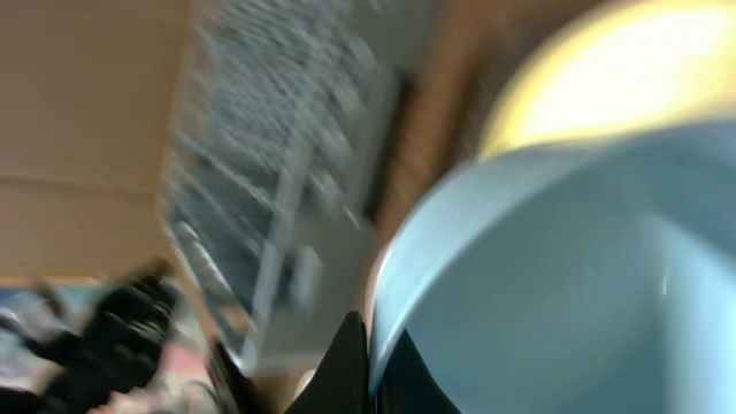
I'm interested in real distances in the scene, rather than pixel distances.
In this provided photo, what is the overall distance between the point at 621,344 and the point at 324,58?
27.2 cm

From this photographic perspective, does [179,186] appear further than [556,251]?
Yes

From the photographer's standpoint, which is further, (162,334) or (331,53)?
(162,334)

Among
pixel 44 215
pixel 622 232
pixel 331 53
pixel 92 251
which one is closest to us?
pixel 622 232

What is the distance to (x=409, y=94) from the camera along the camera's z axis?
1.178 feet

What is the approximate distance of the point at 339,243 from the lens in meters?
0.36

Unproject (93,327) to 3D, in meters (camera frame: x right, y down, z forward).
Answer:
(-0.258, 0.116, 0.351)

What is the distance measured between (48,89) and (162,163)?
24.0 cm

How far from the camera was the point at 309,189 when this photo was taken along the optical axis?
0.33 metres

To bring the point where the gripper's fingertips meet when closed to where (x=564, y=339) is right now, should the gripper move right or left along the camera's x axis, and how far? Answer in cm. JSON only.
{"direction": "right", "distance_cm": 7.3}

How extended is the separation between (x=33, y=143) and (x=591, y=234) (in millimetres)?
933

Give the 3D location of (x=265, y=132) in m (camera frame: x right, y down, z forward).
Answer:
(-0.151, -0.110, 0.565)

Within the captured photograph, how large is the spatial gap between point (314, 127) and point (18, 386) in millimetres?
353

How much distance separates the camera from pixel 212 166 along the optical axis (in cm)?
71.1

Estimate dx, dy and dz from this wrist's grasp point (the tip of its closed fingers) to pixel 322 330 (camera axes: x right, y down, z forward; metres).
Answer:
(-0.043, 0.093, 0.286)

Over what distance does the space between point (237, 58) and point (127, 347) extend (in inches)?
17.55

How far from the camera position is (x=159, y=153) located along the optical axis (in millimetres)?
841

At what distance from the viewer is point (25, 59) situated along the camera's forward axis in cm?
66.6

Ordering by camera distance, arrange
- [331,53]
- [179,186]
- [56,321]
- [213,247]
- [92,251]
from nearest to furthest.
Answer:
[331,53] → [56,321] → [213,247] → [179,186] → [92,251]

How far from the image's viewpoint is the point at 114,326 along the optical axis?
0.35 m

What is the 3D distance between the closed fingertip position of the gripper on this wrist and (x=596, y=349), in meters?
0.10

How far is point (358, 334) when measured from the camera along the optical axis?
0.08m

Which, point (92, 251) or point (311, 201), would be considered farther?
point (92, 251)

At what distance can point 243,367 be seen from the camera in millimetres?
352

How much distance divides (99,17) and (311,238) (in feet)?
2.28

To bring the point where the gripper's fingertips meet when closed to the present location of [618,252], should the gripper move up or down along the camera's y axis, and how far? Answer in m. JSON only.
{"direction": "up", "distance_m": 0.019}

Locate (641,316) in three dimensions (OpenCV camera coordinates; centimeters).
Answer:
(10.0, 4.0, 13.3)
